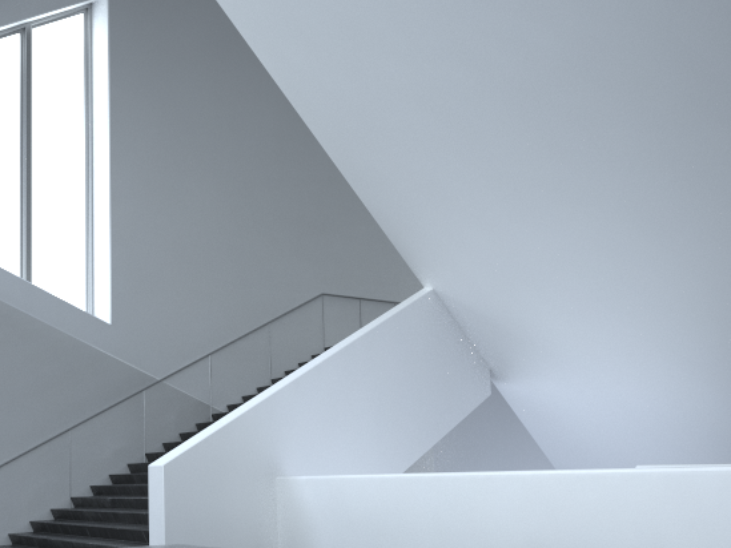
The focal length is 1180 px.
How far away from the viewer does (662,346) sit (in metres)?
13.7

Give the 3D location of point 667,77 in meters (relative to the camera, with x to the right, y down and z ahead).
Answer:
(2.45, -1.59, 9.68)

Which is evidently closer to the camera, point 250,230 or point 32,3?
point 32,3

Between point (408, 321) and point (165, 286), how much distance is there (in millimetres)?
6091

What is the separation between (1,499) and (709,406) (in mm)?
10585

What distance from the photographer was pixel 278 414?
1381 centimetres

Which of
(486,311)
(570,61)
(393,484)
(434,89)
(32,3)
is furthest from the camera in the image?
(32,3)

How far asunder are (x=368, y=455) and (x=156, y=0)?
34.5 ft

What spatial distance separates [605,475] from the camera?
9039 millimetres

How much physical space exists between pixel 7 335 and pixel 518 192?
9.29 metres

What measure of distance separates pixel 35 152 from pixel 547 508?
43.4 ft

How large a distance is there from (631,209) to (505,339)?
548cm

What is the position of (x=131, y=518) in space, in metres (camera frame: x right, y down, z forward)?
(-3.13, 3.26, 15.63)

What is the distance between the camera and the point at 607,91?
10.4 meters

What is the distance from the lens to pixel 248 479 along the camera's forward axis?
43.3 ft

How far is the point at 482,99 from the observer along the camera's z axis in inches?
468

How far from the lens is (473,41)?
11159 millimetres

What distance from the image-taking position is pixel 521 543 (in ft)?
32.2

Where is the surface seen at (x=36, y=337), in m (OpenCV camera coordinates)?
(-5.28, 1.02, 18.83)

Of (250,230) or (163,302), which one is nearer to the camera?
(163,302)

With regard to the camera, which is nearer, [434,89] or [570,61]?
[570,61]

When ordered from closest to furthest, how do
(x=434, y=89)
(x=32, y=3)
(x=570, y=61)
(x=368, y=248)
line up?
(x=570, y=61) → (x=434, y=89) → (x=32, y=3) → (x=368, y=248)

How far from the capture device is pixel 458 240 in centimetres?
1514
